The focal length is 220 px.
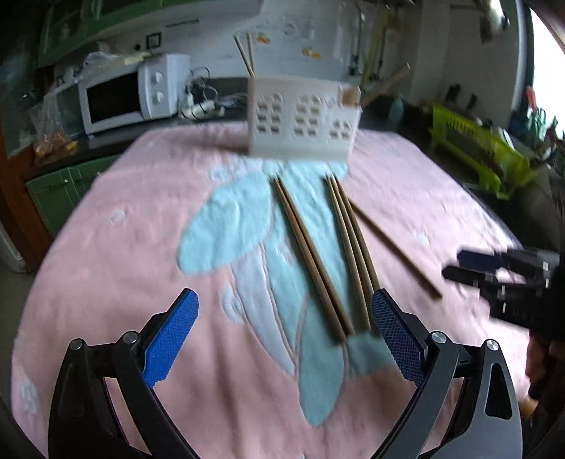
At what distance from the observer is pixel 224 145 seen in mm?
406

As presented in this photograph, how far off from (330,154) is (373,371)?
0.340 metres

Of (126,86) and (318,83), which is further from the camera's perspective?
(126,86)

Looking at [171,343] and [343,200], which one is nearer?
[171,343]

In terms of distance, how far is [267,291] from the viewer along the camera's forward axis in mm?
183

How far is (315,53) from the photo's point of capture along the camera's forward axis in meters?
0.829

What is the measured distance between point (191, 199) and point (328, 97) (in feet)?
0.843

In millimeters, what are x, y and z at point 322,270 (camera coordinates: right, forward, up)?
(37, 199, -38)

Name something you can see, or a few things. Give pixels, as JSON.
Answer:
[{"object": "green dish rack", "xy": [476, 148]}]

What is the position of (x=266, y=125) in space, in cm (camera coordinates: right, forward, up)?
(-2.6, 33.2, 17.0)

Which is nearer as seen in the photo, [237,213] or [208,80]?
[237,213]

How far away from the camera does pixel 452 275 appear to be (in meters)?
0.147

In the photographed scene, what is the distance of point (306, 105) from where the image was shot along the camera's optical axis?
308 mm

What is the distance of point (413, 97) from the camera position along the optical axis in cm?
86.1

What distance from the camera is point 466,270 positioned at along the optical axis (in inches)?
5.25

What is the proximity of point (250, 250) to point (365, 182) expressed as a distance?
228 mm

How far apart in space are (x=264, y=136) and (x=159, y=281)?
0.910ft

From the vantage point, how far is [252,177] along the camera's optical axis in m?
0.318
